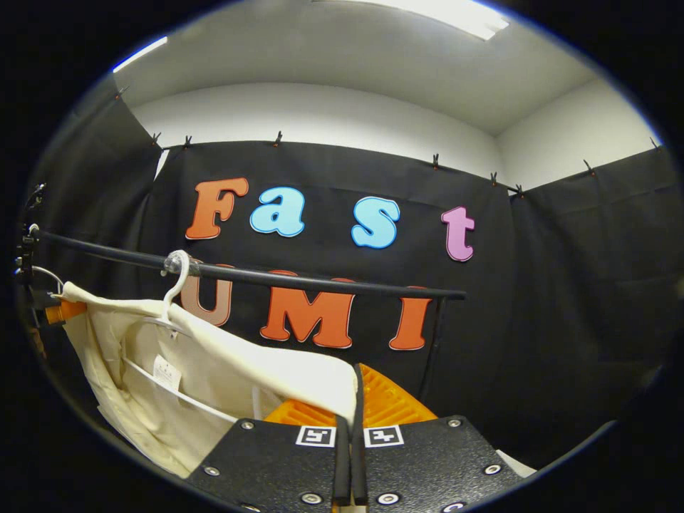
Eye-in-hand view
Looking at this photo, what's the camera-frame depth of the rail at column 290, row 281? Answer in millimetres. It's 284 millimetres away.
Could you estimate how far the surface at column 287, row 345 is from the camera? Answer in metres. It's about 0.817 metres away.
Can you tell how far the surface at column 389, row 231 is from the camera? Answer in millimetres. Approximately 957 millimetres.
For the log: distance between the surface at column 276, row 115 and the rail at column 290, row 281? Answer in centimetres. Best guess: 139.1 centimetres.
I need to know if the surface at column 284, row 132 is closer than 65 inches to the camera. Yes.
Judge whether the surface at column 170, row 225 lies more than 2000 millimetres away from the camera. No.
